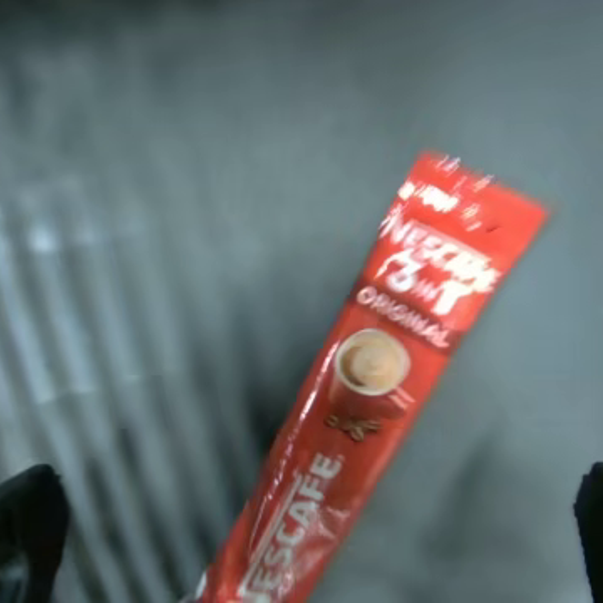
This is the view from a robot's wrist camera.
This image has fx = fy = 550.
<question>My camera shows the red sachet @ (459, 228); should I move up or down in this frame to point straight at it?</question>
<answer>up</answer>
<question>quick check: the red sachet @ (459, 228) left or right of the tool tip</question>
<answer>right</answer>
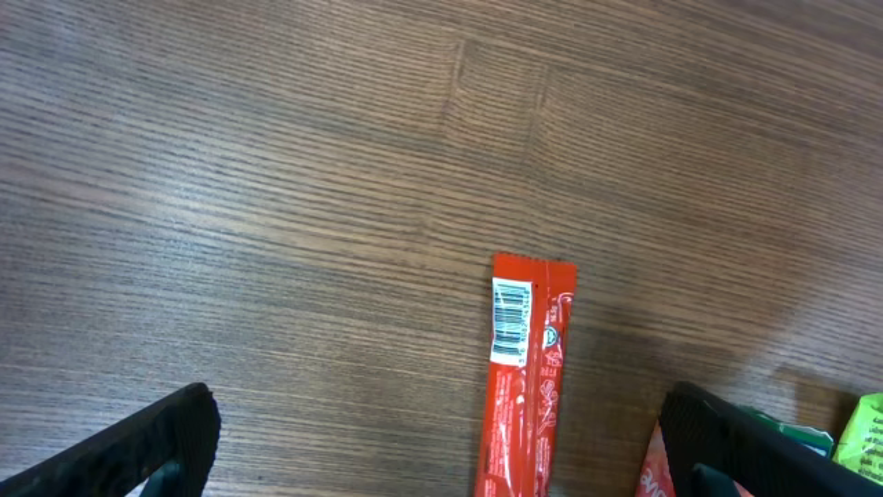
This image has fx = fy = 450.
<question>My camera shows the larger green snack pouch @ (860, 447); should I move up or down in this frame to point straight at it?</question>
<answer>down</answer>
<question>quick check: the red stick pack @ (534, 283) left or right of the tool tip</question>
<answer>right</answer>
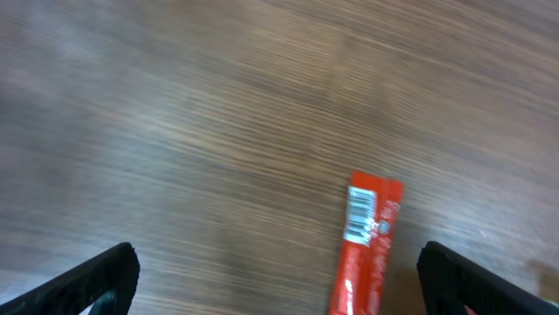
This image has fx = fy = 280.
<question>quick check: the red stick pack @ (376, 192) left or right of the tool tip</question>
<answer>right</answer>
